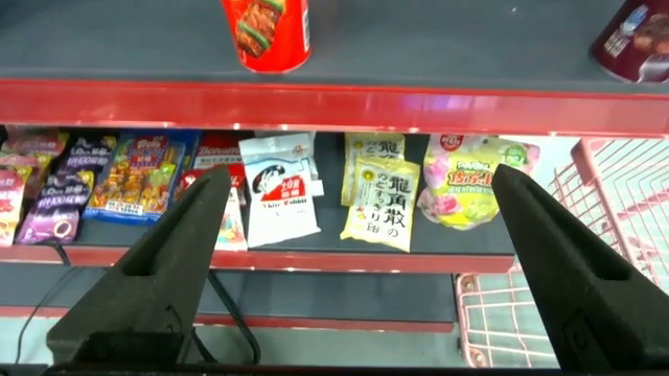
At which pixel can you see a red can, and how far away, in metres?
(267, 25), 0.253 metres

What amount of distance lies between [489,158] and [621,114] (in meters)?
0.259

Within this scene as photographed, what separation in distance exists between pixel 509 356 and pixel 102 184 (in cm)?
112.1

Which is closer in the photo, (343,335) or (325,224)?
(325,224)

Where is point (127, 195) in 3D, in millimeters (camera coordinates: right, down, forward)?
(-409, 15, 684)

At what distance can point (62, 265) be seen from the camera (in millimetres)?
1046

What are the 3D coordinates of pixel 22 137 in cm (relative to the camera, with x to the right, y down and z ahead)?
(-70.9, -11.8, 78.5)

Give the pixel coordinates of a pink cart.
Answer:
[618,240]

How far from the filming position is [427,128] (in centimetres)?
30.9

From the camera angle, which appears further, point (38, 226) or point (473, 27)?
point (38, 226)

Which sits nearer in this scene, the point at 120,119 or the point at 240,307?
the point at 120,119

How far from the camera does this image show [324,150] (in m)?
0.772

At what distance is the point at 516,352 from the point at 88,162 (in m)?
1.200

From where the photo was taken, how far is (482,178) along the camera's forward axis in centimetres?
57.8

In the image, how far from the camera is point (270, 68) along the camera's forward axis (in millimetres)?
285

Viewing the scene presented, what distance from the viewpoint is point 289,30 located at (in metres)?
0.262

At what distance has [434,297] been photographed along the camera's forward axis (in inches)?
39.99

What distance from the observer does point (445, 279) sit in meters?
1.039

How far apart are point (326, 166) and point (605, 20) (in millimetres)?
514
